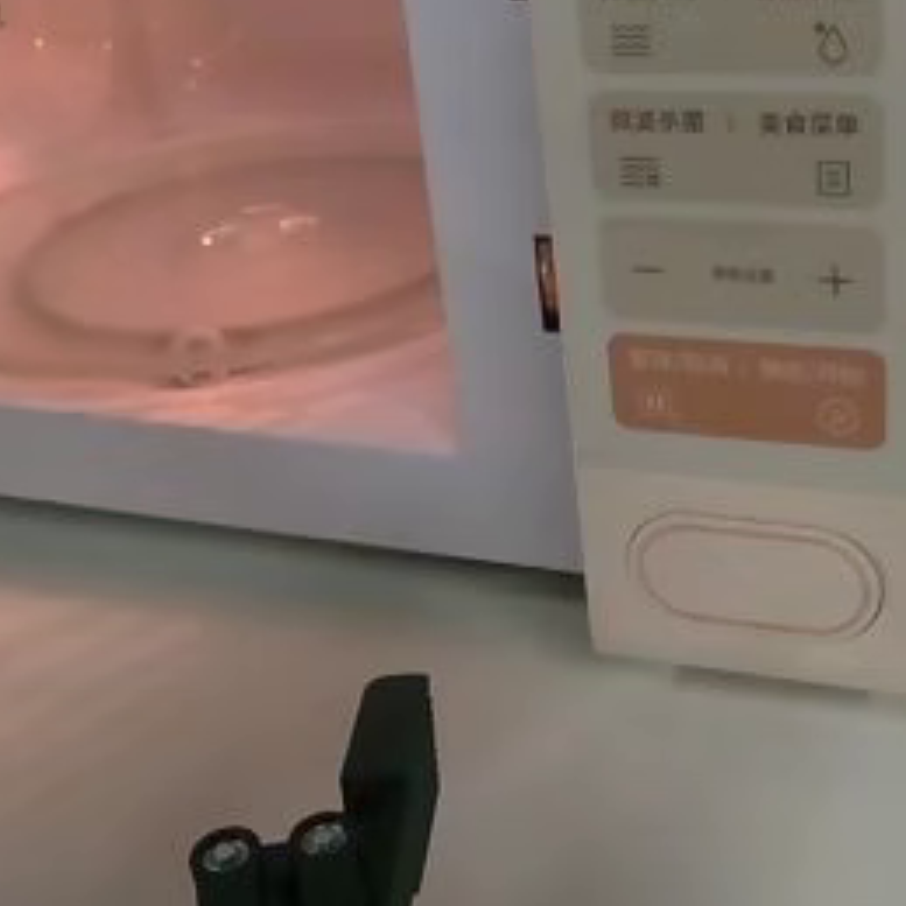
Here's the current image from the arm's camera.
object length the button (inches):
2
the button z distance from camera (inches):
12
